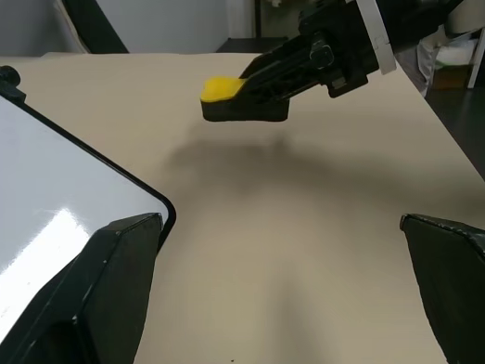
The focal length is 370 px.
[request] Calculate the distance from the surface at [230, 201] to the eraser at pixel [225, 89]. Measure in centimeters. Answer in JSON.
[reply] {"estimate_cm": 8.5}
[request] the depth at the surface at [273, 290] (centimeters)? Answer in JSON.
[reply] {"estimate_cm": 18.8}
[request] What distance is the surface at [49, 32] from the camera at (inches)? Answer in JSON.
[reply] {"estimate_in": 35.0}
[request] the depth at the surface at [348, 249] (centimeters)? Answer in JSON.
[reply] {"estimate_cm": 21.2}
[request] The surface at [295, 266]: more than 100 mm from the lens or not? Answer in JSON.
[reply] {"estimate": true}
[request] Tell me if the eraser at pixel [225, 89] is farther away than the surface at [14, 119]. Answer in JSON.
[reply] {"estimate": true}
